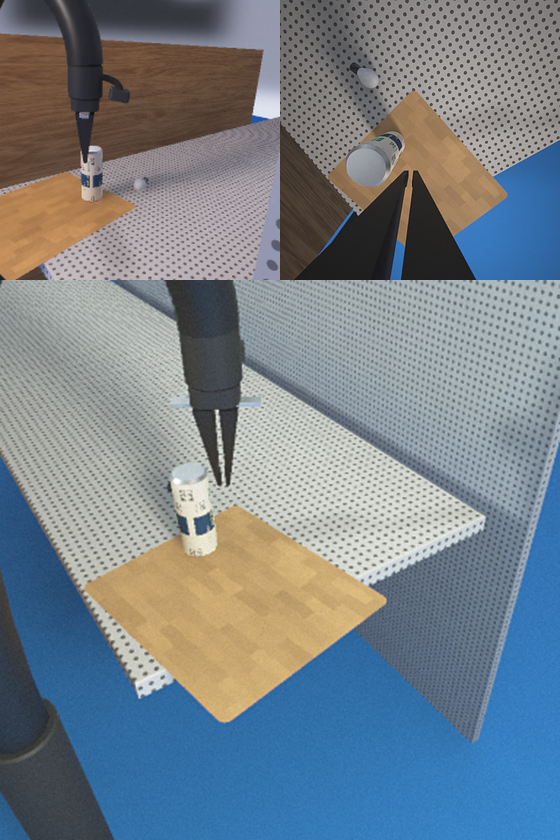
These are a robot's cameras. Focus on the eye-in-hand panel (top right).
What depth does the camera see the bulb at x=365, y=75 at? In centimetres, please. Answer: 21.5 cm
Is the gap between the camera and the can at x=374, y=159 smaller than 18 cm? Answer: yes
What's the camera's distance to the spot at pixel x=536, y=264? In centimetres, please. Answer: 118.2 cm
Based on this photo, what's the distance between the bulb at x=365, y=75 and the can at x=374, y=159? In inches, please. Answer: 6.4 in
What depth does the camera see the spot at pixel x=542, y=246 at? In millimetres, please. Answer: 1143 mm
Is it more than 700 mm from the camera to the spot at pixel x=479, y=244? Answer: yes
